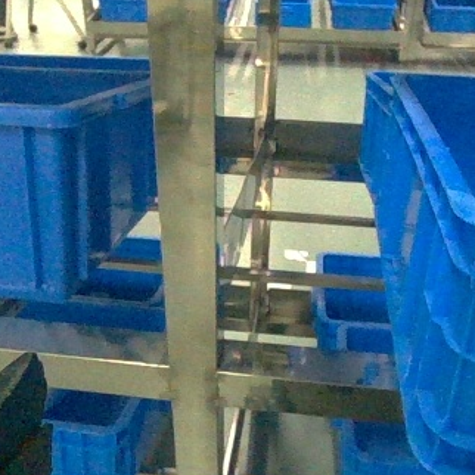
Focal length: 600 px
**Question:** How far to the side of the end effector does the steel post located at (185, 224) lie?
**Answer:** Left: 4.7 centimetres.

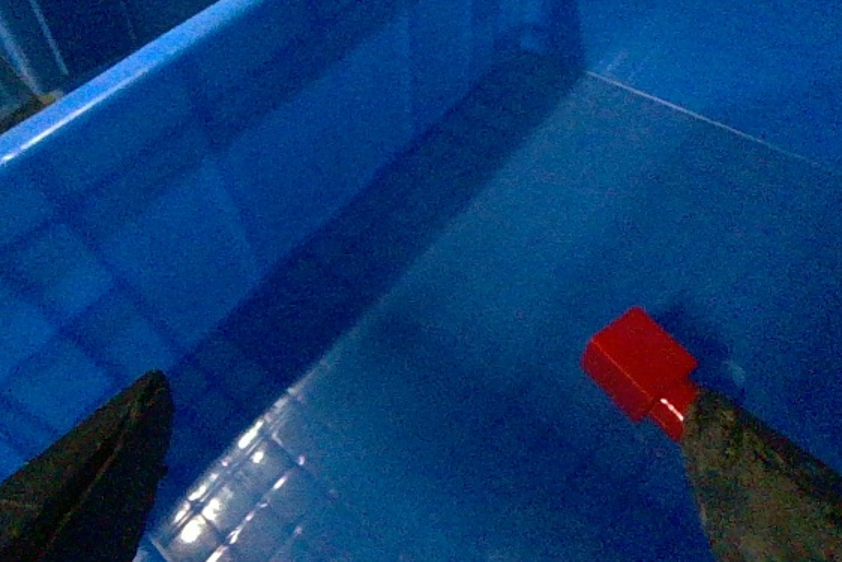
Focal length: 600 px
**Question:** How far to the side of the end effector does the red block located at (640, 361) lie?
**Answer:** Right: 11.4 centimetres.

